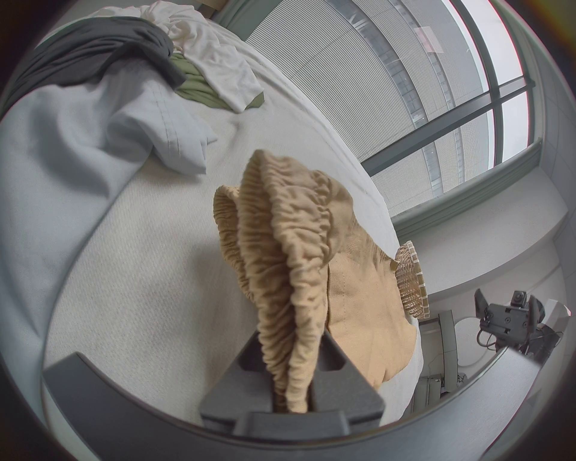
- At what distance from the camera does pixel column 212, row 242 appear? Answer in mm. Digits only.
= 96
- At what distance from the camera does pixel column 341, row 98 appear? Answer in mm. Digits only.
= 836
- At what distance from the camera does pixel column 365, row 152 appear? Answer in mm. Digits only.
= 1162
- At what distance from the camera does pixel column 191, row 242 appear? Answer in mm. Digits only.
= 86
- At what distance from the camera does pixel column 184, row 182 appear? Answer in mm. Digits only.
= 95
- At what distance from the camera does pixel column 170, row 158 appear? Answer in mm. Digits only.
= 77
